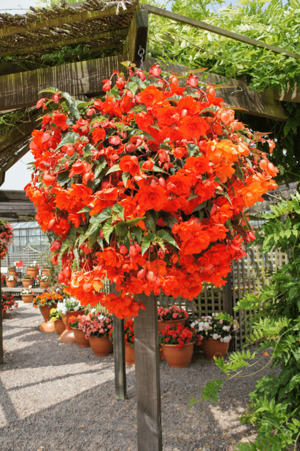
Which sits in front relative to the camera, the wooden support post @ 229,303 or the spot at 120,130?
The spot at 120,130
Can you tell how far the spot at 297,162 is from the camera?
~283.4 cm
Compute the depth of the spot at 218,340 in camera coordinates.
~401.2 cm
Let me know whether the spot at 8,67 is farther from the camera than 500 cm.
No
